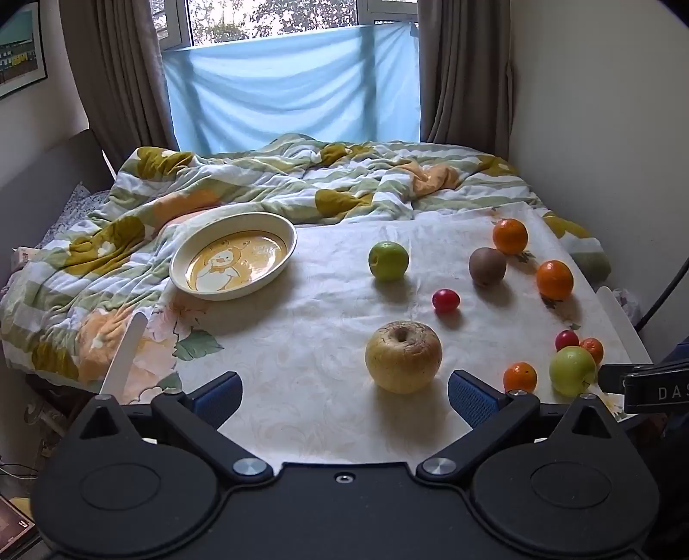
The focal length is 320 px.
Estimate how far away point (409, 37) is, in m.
1.14
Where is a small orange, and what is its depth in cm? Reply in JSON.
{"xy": [520, 377], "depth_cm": 27.3}
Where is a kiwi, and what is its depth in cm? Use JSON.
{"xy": [486, 266], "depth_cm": 38.2}
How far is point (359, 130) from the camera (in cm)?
149.1
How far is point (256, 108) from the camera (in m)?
1.37
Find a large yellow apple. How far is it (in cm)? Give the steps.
Position in the image: (403, 357)
Endpoints: (365, 357), (442, 357)
Apparent span = 442 − 365 = 77 px
Actual span ≈ 7.0 cm
Depth = focal length × actual span ÷ apparent span = 320 × 7.0 ÷ 77 = 29.1 cm
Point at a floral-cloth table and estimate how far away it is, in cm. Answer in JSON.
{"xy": [301, 327], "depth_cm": 37.1}
